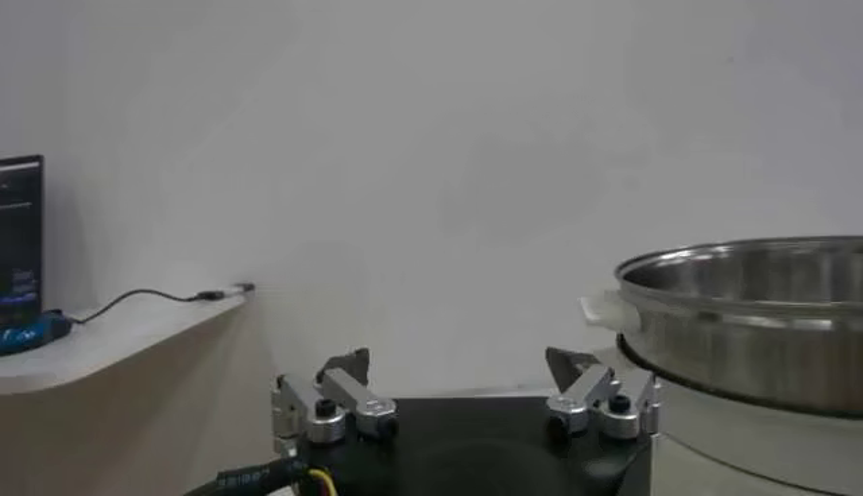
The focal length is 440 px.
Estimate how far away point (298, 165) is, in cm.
69.6
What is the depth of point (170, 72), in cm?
69.3
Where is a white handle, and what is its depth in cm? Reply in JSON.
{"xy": [610, 312], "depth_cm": 40.5}
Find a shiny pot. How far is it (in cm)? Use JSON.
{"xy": [735, 316], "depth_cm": 29.9}
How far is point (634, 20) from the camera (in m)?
0.644
